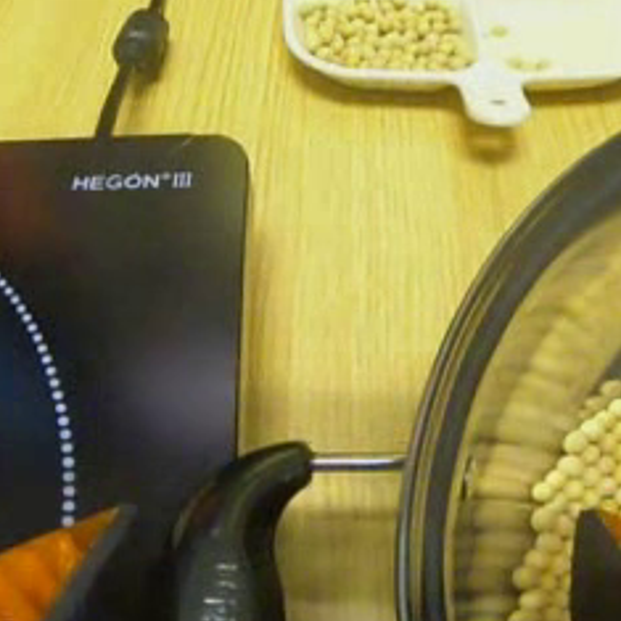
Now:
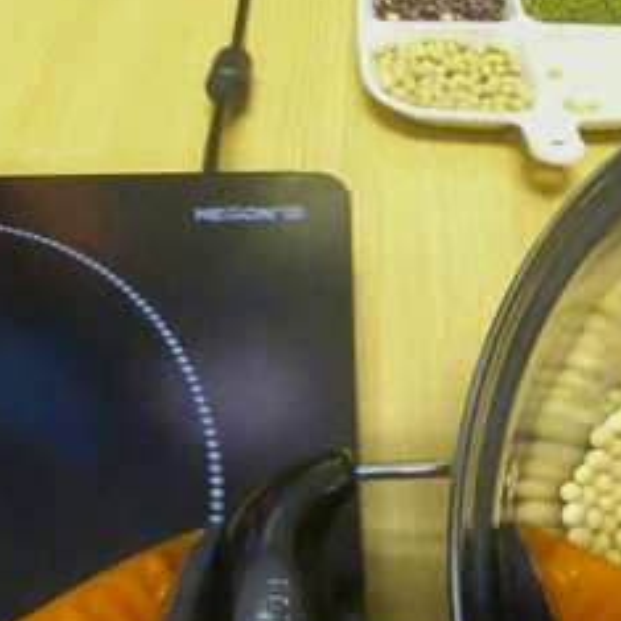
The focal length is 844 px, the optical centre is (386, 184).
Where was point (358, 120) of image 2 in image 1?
[280, 83]
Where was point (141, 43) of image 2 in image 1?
[57, 12]
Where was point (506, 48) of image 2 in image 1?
[446, 5]
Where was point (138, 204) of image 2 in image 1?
[19, 173]
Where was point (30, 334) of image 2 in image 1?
out of view
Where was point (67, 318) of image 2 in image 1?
out of view
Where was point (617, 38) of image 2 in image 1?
out of view
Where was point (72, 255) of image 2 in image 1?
out of view
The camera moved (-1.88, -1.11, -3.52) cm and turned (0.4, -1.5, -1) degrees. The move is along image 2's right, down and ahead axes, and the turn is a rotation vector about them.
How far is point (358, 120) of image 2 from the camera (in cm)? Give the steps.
In image 1: (280, 83)
Lens distortion: too large to triangulate
Depth ≈ 35.3 cm
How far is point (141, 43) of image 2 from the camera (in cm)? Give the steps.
In image 1: (57, 12)
Lens distortion: too large to triangulate
Depth ≈ 39.4 cm
